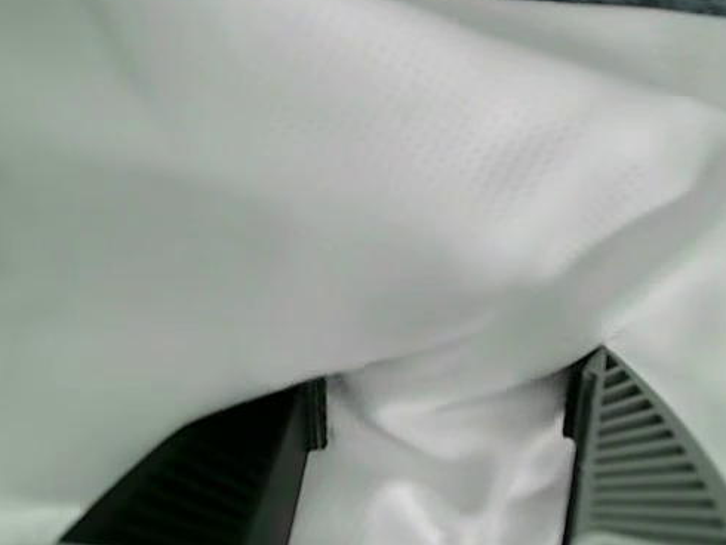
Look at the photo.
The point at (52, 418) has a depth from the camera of 15 cm.
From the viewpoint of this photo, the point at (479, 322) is 15 cm away.
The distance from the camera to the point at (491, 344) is 15 cm.
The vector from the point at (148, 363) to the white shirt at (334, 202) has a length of 5 cm.
